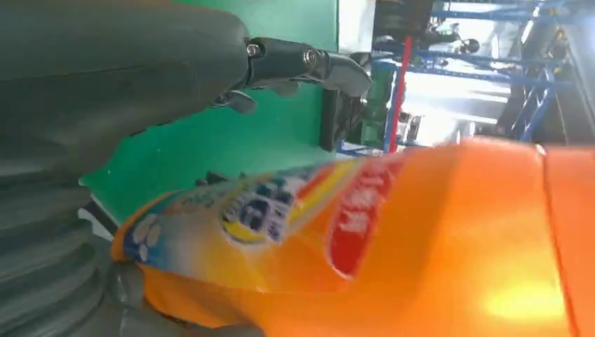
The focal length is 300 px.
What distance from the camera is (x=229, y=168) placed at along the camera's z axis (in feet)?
1.596

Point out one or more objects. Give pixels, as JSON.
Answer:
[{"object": "bottle", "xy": [386, 246]}]

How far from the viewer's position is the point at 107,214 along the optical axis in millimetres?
287

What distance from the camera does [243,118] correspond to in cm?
50.0

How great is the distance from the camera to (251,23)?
1.521 feet
